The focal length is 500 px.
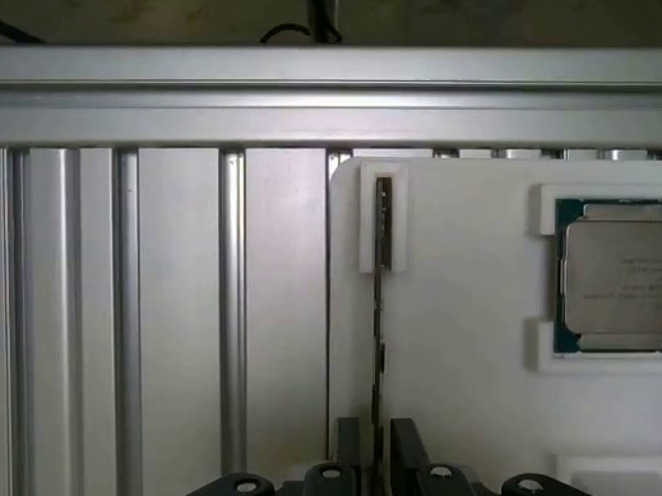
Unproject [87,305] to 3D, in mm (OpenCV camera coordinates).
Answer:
(-90, 21, 186)

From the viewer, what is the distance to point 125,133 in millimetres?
186

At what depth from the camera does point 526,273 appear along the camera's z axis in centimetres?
17.9

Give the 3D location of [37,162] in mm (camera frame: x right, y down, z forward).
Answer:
(-109, -32, 186)

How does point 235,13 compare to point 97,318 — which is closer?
point 97,318

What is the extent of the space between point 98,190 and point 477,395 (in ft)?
0.517

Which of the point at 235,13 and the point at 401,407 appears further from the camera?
the point at 235,13

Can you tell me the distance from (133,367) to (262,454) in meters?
0.058

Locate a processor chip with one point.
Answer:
[623, 276]

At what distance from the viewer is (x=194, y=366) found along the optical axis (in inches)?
7.33

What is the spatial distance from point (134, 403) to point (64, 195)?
0.082 meters

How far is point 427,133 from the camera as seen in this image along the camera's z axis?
185mm

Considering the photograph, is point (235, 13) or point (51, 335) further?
point (235, 13)

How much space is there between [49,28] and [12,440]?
1.100 meters

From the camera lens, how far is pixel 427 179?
0.591 feet

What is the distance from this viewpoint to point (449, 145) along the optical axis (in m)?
0.186

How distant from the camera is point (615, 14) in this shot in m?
1.026

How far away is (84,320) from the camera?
186 millimetres

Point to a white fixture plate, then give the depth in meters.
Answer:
(467, 366), 0.180 meters
